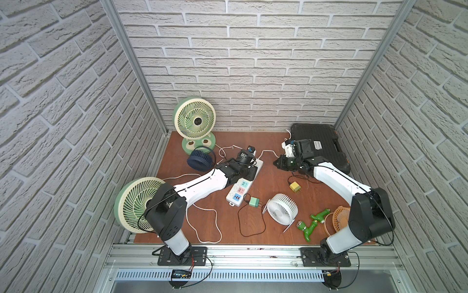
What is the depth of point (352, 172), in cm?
106.4
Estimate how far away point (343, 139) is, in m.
1.159
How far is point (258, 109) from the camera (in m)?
1.128
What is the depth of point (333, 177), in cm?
55.8
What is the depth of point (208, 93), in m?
1.039
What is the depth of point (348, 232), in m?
0.539
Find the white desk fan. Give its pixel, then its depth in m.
(282, 209), 0.767 m
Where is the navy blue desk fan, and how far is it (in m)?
(199, 160), 0.929 m
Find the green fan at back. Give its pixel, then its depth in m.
(194, 117), 0.930 m
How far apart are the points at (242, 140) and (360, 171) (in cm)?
71.5
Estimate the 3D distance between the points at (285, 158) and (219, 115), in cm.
56.2
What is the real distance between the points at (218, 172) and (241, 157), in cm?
11.3
